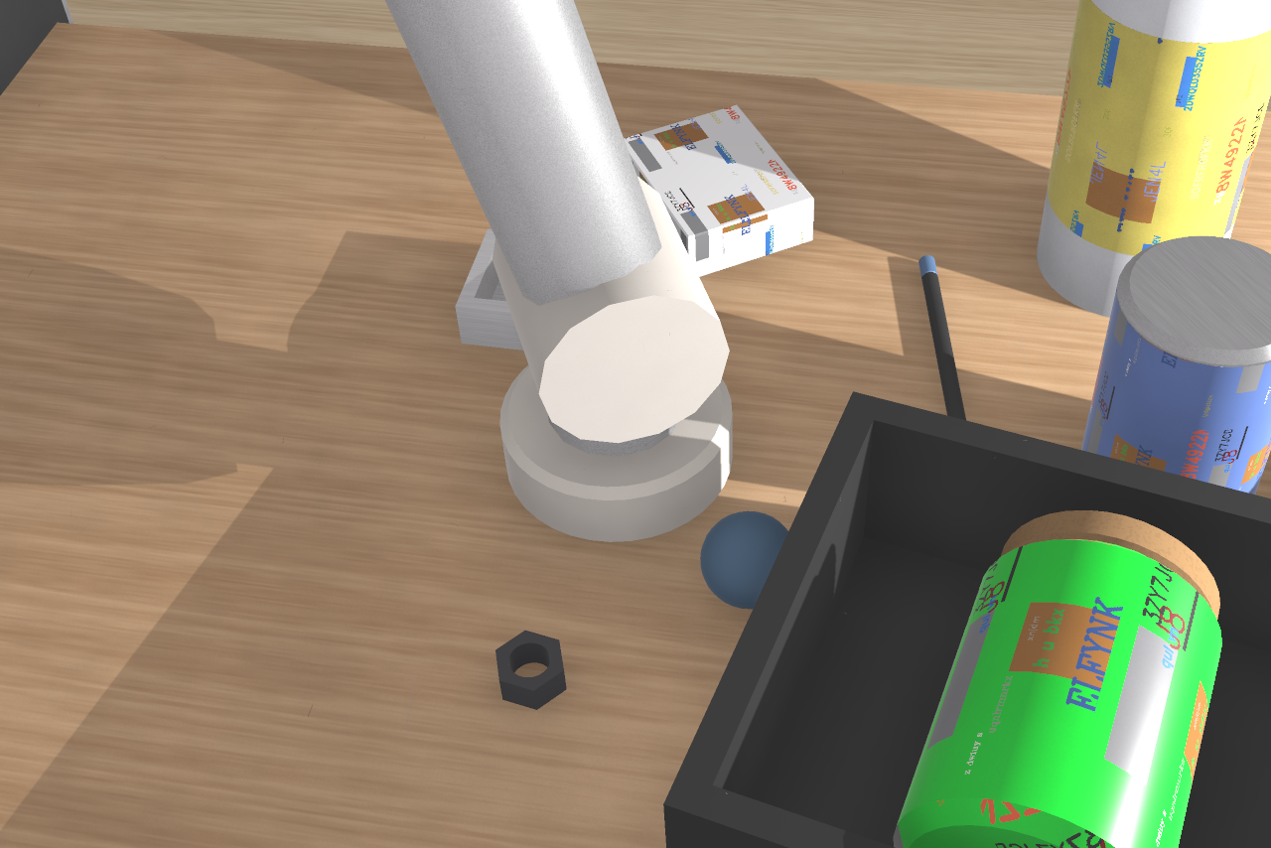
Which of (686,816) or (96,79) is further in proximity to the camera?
(96,79)

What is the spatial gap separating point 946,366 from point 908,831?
0.908 feet

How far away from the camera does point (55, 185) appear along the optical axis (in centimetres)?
89.8

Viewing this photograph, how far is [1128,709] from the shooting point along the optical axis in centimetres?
53.4

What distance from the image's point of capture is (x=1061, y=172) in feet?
2.500

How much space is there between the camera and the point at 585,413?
0.650 metres

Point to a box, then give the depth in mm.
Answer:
[724, 189], 823 mm

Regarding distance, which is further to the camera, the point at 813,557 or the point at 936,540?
the point at 936,540

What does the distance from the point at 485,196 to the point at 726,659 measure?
209mm

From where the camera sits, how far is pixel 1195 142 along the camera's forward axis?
0.708m

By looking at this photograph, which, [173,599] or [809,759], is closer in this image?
[809,759]

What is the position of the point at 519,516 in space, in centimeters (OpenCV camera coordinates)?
(-5.1, 4.1, 71.8)

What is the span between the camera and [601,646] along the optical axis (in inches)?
26.29

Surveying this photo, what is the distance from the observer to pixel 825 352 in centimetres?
78.0

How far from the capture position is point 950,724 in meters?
0.550

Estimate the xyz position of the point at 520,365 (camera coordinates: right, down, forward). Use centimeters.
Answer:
(-5.5, -2.8, 78.3)

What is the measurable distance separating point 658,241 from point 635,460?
0.328 ft

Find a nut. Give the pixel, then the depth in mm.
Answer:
(526, 653), 659 mm

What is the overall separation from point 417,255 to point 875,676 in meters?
0.339
